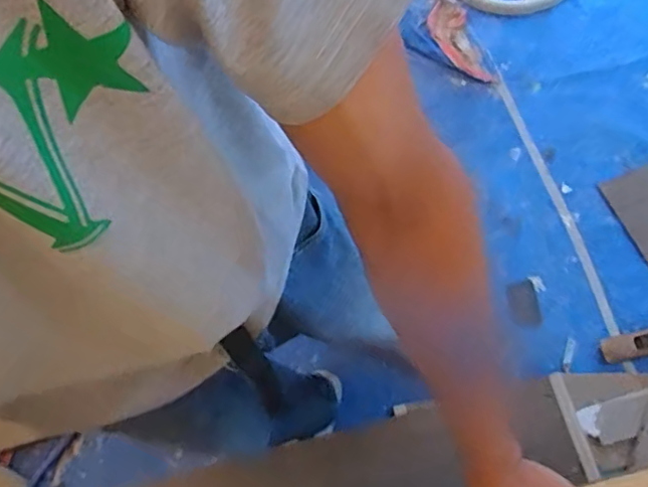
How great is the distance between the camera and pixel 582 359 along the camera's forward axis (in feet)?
4.06

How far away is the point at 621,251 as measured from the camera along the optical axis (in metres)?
1.36

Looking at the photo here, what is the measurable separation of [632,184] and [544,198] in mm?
220

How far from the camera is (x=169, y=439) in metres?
0.64

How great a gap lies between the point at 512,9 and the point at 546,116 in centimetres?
39.3

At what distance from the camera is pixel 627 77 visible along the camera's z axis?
62.63 inches

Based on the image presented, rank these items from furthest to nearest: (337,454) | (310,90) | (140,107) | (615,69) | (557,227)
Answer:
(615,69) → (557,227) → (337,454) → (310,90) → (140,107)

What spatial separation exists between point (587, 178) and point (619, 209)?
112 mm

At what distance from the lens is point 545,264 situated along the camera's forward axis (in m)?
1.37

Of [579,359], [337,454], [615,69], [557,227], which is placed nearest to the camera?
[337,454]

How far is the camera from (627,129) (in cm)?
151.9

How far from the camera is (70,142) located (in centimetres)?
19.5

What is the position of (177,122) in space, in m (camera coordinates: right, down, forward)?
(-0.053, -0.044, 0.214)

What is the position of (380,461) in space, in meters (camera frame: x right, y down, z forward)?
(0.083, 0.319, 0.841)

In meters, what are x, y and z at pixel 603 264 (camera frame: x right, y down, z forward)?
(0.674, 0.050, 1.346)

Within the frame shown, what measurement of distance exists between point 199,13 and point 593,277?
53.29 inches

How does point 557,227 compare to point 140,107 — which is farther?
point 557,227

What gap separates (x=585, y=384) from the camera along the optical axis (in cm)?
120.7

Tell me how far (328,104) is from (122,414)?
1.151ft

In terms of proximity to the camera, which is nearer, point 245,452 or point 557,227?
point 245,452

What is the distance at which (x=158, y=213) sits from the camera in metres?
0.25

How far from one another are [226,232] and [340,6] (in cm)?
12.7

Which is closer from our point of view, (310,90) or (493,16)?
(310,90)
